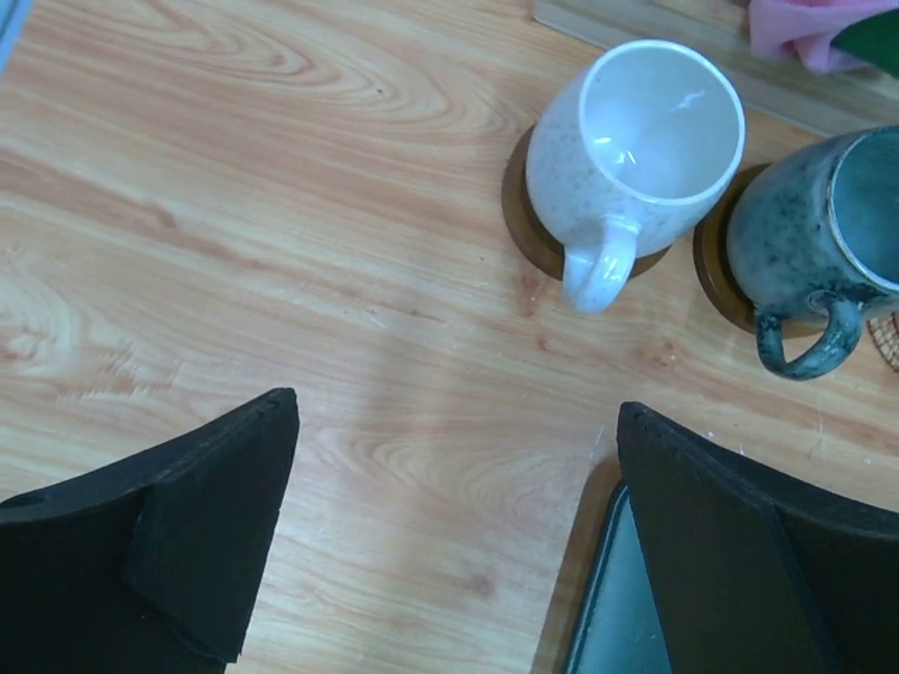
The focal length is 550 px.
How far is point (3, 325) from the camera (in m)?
0.293
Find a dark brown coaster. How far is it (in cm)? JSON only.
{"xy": [520, 225], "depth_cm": 31.5}
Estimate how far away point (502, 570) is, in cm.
30.8
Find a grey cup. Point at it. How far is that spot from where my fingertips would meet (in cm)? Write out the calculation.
Where the fingertips would meet: at (455, 410), depth ≈ 14.9 cm
Grey cup: at (829, 225), depth ≈ 24.3 cm
Forward = object depth − fingertip depth = 24.3 − 14.9 = 9.4 cm
Right of the fingertips ≈ 16.7 cm
Down from the fingertips ≈ -7.1 cm
Distance = √(forward² + right² + down²) = √(9.4² + 16.7² + (-7.1)²) = 20.4 cm
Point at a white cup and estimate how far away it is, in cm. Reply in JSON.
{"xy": [649, 134], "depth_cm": 30.0}
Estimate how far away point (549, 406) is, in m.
0.319
